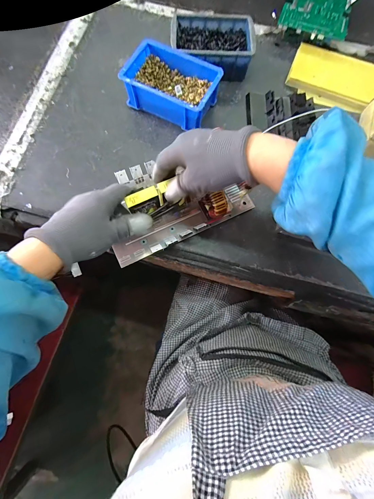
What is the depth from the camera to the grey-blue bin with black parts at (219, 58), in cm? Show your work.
Edge pixels: (170, 44), (256, 44)
True size parallel to the image plane ≈ 15.8 cm
Apparent size = 256 - 170 = 86 px
Focal length ≈ 240 px
Depth = focal length * true size / apparent size = 240 * 15.8 / 86 = 44.1 cm
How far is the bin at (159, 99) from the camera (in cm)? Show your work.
Edge pixels: (123, 65), (214, 104)
True size parallel to the image plane ≈ 17.1 cm
Apparent size = sqrt((214 - 123)^2 + (104 - 65)^2) = 99 px
Depth = focal length * true size / apparent size = 240 * 17.1 / 99 = 41.5 cm
